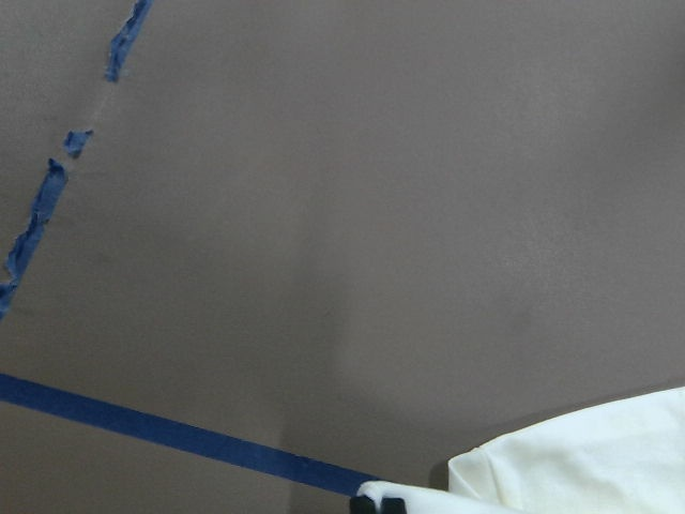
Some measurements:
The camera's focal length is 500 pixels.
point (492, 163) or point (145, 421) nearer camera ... Point (145, 421).
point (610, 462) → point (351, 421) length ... 0.115 metres.
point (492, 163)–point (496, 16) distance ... 0.090 metres.
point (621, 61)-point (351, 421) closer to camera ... Point (351, 421).
